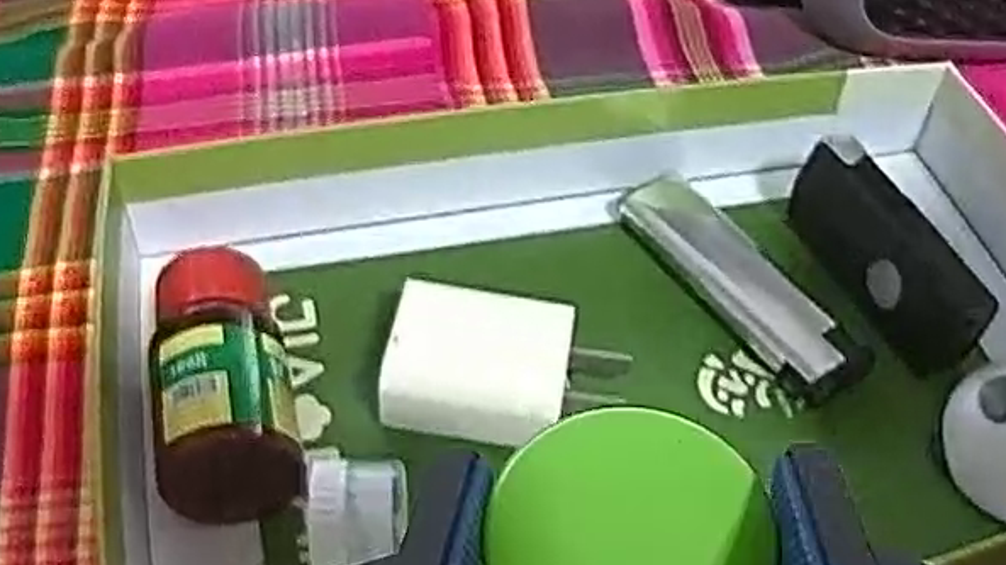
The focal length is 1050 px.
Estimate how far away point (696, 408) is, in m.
0.244
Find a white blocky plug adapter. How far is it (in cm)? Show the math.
Position in the image: (479, 362)
Endpoints: (384, 350), (568, 382)
Size in the image = √((568 - 384)² + (382 - 350)²) = 187 px
True size ≈ 4.0 cm
Distance from the camera = focal length · true size / size in the image = 1050 · 4.0 / 187 = 22.5 cm
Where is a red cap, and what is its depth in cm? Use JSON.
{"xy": [211, 284], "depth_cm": 21.4}
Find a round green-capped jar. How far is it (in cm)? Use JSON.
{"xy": [631, 543], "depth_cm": 11.0}
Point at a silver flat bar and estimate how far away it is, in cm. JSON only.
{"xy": [742, 285], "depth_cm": 26.1}
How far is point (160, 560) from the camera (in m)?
0.194
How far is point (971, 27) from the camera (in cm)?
34.5
